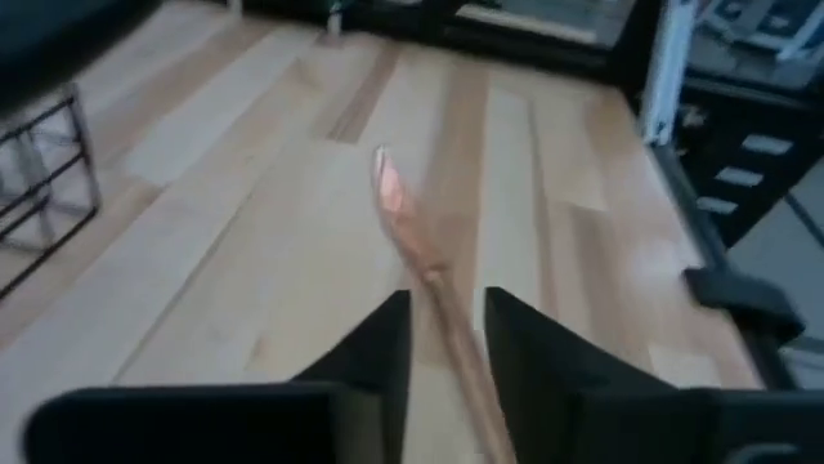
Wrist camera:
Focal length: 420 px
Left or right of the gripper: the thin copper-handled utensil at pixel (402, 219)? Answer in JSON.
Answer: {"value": "left"}
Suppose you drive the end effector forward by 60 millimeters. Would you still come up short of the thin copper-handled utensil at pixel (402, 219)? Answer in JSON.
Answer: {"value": true}
